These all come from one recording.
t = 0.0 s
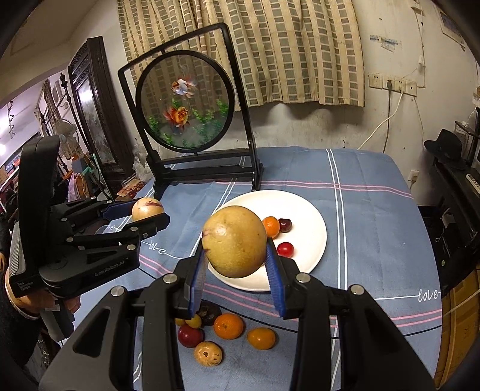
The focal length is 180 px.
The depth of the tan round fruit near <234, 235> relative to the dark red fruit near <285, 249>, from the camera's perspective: closer.
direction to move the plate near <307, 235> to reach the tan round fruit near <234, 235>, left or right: left
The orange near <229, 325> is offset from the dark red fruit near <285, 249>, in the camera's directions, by 4.0 in to the left, 3.8 in down and 3.6 in back.
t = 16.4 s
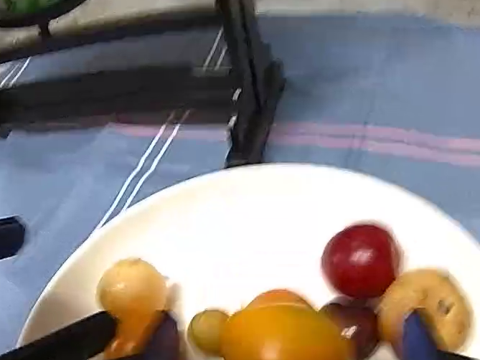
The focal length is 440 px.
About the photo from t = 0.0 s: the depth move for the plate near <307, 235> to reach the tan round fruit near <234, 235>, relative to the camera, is closer
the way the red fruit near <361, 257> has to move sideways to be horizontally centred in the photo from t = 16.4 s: left.
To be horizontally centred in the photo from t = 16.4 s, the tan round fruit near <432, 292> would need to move left.
